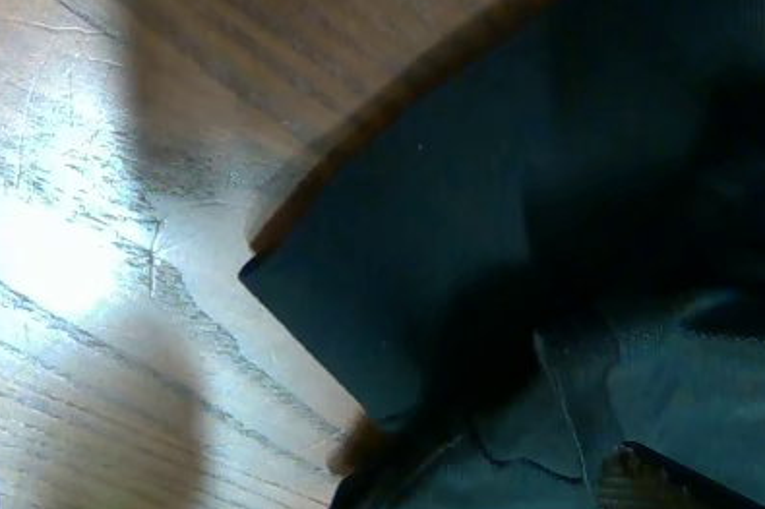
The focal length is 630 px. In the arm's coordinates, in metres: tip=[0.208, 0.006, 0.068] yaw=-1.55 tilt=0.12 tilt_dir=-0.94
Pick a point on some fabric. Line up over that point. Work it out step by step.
Fabric: pixel (612, 233)
Where the gripper would land: (263, 264)
Error right in the picture ≈ 0.094 m
Error up in the picture ≈ 0.010 m
Picture right, in the arm's axes = (cos(yaw), sin(yaw)) = (cos(-1.55), sin(-1.55)) = (0.021, -1.000)
Picture up, in the arm's axes = (-sin(yaw), cos(yaw)) = (1.000, 0.021)
Move = error right × picture right + error up × picture up = 0.094 × (0.021, -1.000) + 0.010 × (1.000, 0.021) = (0.012, -0.094) m
Goal = tip + move = (0.208, 0.006) + (0.012, -0.094) = (0.220, -0.088) m
Distance to move = √(0.012² + (-0.094)²) = 0.095 m
Lined up to begin with (within 0.02 m)? 0.095 ≥ 0.02, so no
